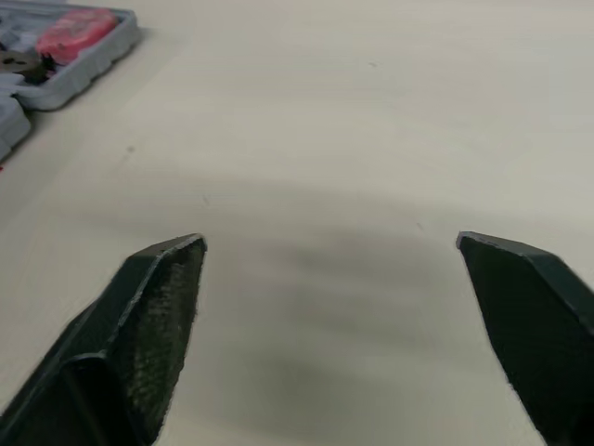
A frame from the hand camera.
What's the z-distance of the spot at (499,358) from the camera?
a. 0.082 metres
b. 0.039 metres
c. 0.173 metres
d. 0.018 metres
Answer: a. 0.082 metres
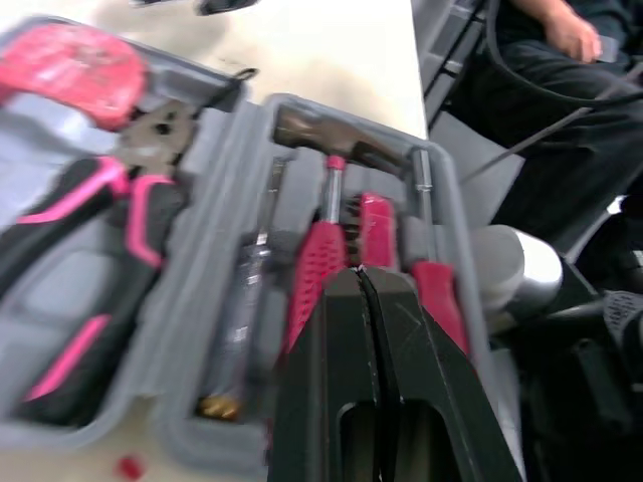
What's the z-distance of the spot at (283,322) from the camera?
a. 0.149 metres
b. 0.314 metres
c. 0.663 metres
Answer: a. 0.149 metres
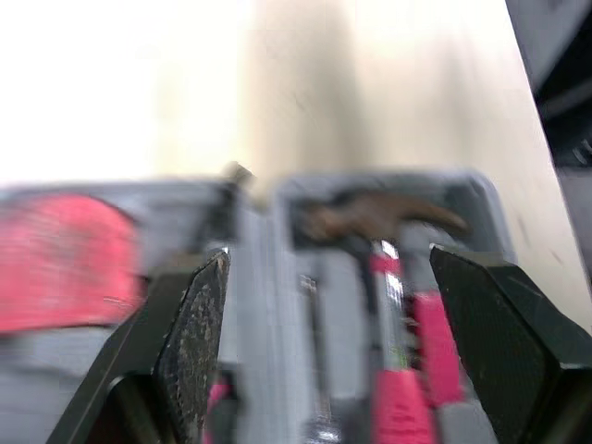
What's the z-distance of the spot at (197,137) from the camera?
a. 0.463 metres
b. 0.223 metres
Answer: b. 0.223 metres
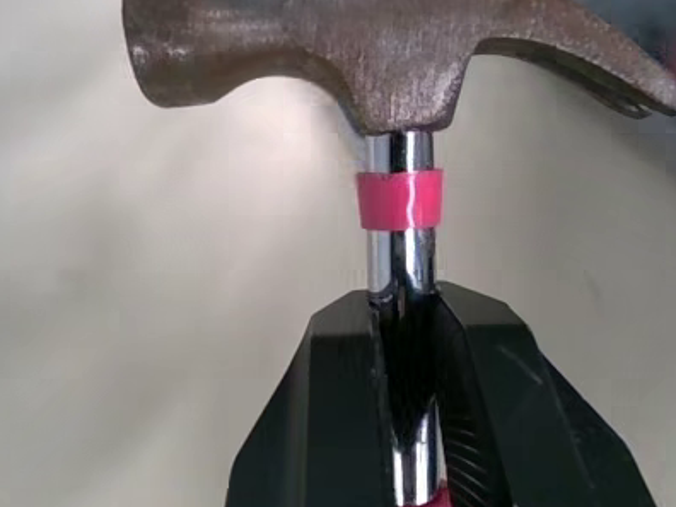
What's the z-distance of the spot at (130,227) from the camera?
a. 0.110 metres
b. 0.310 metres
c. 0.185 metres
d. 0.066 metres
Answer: c. 0.185 metres
